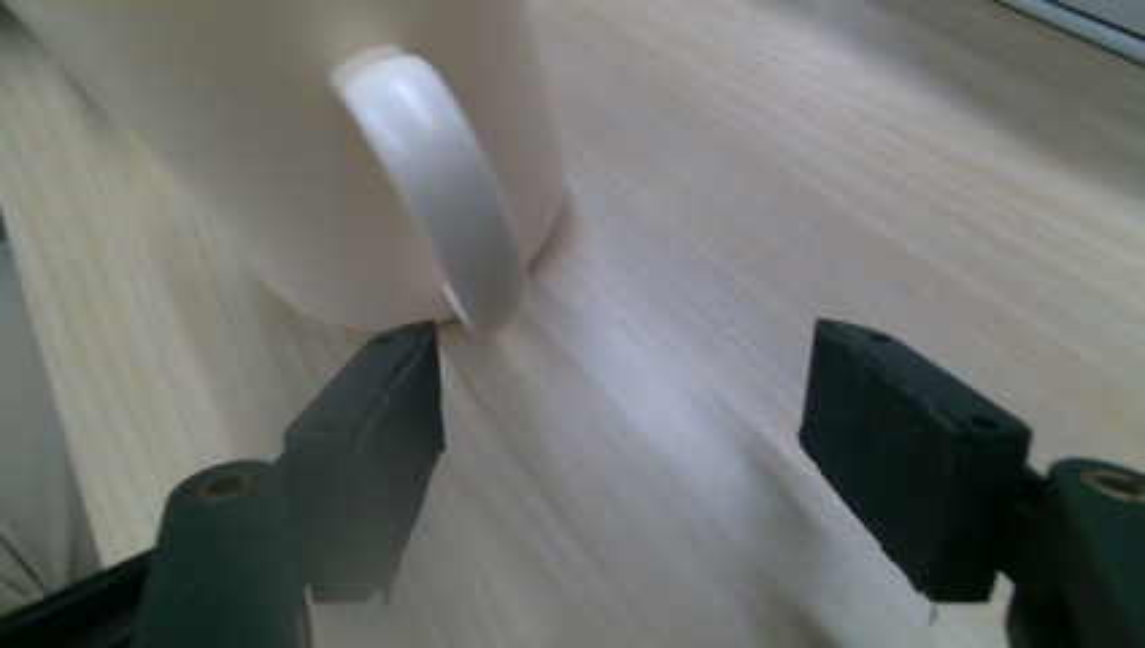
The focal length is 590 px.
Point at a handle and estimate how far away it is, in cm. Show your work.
Position in the image: (430, 174)
Opposite edges: (380, 61), (511, 313)
Apparent size = √((511 - 380)² + (313 - 61)²) = 284 px
Real size ≈ 4.3 cm
Depth = focal length × real size / apparent size = 590 × 4.3 / 284 = 8.9 cm
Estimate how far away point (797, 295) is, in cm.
14.4
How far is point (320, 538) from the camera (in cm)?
6.7
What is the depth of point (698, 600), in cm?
11.5
